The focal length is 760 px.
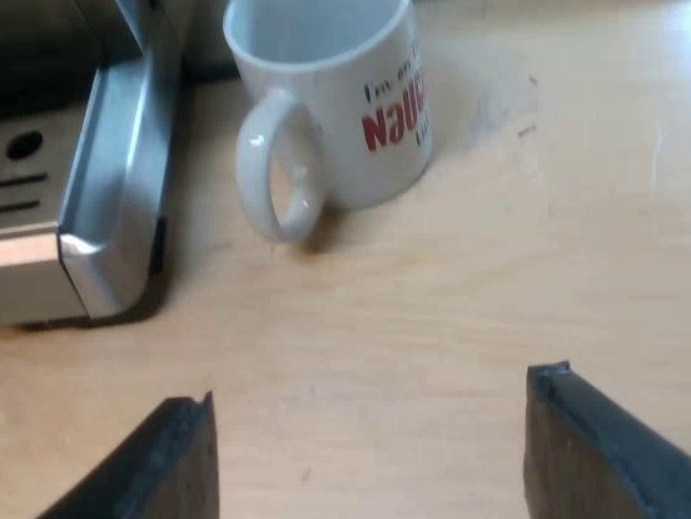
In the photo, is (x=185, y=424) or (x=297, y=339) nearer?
(x=185, y=424)

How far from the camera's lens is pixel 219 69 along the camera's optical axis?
458 millimetres

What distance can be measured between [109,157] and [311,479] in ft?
0.57

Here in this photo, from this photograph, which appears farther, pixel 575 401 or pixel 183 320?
pixel 183 320

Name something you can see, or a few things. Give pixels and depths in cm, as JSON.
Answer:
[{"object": "white mug", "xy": [338, 82], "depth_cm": 30.7}]

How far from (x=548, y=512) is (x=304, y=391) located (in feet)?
0.71

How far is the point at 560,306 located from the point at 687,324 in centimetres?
4.9

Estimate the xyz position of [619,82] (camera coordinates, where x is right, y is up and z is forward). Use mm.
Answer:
(139, 90, 391)

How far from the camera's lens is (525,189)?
0.36 metres

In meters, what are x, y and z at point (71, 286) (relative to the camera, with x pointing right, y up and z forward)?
(-0.121, -0.012, 0.340)

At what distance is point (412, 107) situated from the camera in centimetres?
34.1

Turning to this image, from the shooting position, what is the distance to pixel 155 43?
1.350 feet

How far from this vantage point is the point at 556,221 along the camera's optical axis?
34.8 centimetres

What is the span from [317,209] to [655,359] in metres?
0.16

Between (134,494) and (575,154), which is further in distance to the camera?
(575,154)

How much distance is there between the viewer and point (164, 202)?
1.328 ft

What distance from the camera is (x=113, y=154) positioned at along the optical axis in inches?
14.10

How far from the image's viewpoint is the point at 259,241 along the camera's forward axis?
0.38 metres
